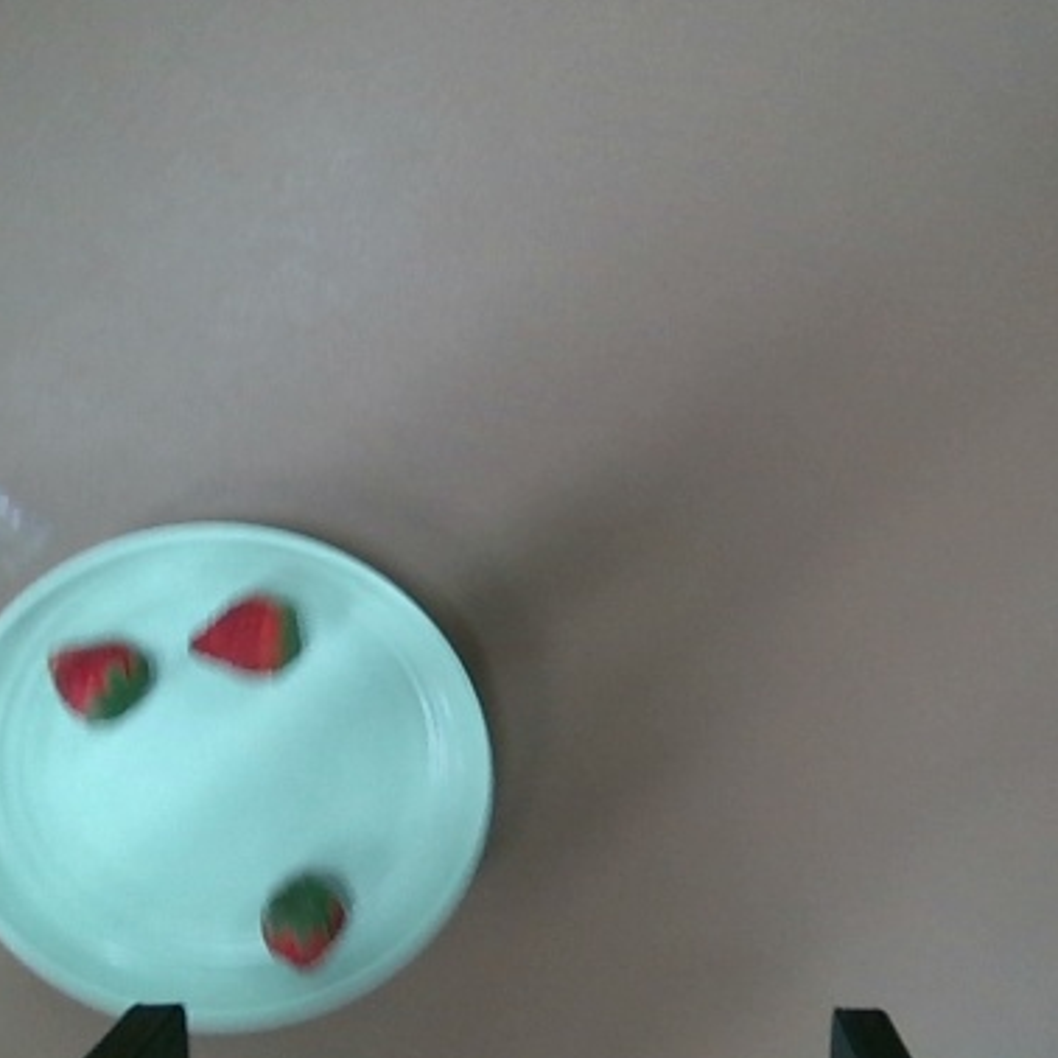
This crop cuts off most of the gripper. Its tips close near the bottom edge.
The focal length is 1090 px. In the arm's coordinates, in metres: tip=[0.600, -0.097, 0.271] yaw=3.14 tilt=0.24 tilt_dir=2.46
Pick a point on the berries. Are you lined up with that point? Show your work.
Berries: pixel (102, 675)
Going straight down, the gripper lands at: (423, 626)
Gap right in the picture ≈ -0.116 m
Gap up in the picture ≈ -0.009 m
Picture right, in the arm's axes = (cos(yaw), sin(yaw)) = (cos(3.14), sin(3.14)) = (-1.000, 0.002)
Picture up, in the arm's axes = (-sin(yaw), cos(yaw)) = (-0.002, -1.000)
Move = gap right × picture right + gap up × picture up = -0.116 × (-1.000, 0.002) + (-0.009) × (-0.002, -1.000) = (0.116, 0.009) m
New position = tip + move = (0.600, -0.097) + (0.116, 0.009) = (0.716, -0.088) m
Distance to move = √(0.116² + 0.009²) = 0.116 m
Lined up (within 0.02 m)? 0.116 ≥ 0.02, so no
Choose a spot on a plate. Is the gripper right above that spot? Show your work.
Plate: pixel (197, 807)
Going straight down, the gripper lands at: (423, 626)
Gap right in the picture ≈ -0.089 m
Gap up in the picture ≈ -0.064 m
Picture right, in the arm's axes = (cos(yaw), sin(yaw)) = (cos(3.14), sin(3.14)) = (-1.000, 0.002)
Picture up, in the arm's axes = (-sin(yaw), cos(yaw)) = (-0.002, -1.000)
Move = gap right × picture right + gap up × picture up = -0.089 × (-1.000, 0.002) + (-0.064) × (-0.002, -1.000) = (0.089, 0.064) m
New position = tip + move = (0.600, -0.097) + (0.089, 0.064) = (0.689, -0.033) m
Distance to move = √(0.089² + 0.064²) = 0.110 m
Lined up (within 0.02 m)? 0.110 ≥ 0.02, so no
